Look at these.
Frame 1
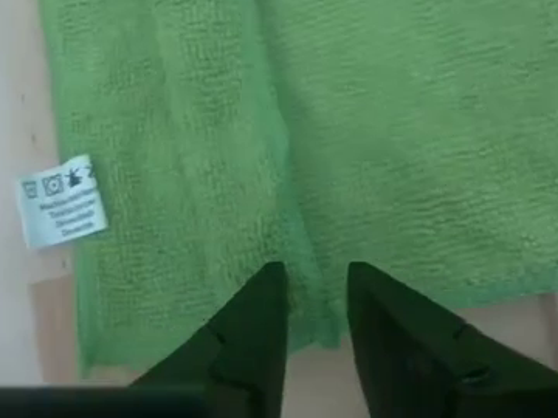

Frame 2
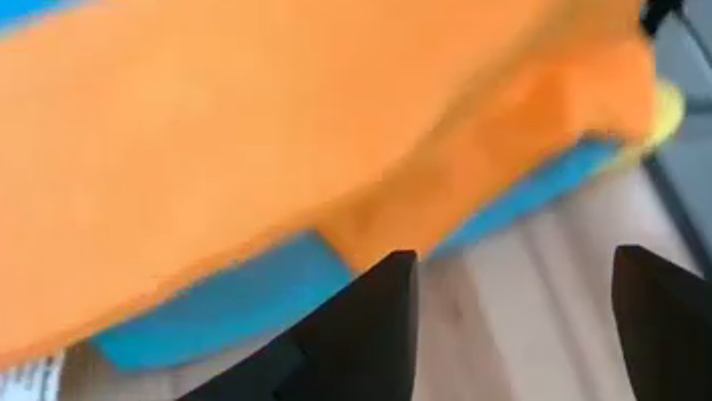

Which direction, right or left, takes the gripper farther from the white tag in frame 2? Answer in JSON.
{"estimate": "right"}

